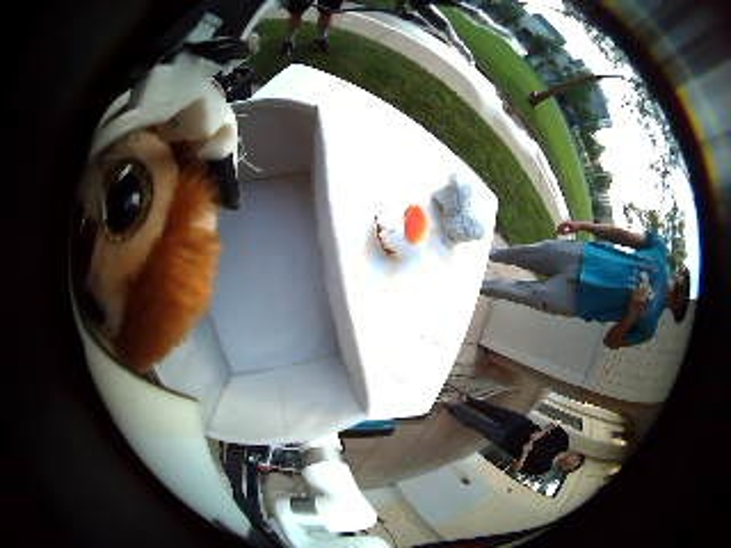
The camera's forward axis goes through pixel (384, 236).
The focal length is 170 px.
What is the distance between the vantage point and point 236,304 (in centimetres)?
21.2

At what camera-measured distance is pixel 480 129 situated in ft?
5.28

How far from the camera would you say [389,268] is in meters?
0.33

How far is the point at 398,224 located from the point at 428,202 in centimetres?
14.4

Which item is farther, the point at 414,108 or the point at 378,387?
the point at 414,108

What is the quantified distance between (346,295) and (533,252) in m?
1.16

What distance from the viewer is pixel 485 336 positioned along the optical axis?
1491mm

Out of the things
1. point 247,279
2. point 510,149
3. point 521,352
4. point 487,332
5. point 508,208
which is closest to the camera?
point 247,279

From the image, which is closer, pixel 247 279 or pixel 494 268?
pixel 247 279

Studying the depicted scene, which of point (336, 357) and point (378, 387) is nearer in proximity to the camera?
point (336, 357)

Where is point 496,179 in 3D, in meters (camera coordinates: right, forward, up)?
(1.333, 1.654, 0.832)

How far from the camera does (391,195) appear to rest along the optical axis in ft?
1.08

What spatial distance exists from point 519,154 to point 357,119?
312.3cm

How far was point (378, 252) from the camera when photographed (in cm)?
31.7

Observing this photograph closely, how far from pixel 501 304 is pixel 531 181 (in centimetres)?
221.6

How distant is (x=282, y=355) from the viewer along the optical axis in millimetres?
236

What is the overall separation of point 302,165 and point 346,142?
116 mm

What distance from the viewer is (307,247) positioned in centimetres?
26.1

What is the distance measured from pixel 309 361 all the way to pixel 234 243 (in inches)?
9.09

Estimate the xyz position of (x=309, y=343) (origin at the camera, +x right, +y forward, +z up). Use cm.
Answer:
(-12.1, 25.6, -15.6)

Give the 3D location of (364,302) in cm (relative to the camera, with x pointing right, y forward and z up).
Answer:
(-3.1, 30.5, -9.3)

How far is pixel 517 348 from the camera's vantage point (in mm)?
1144

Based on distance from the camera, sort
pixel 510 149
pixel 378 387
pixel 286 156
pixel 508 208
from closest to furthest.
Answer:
1. pixel 286 156
2. pixel 378 387
3. pixel 508 208
4. pixel 510 149
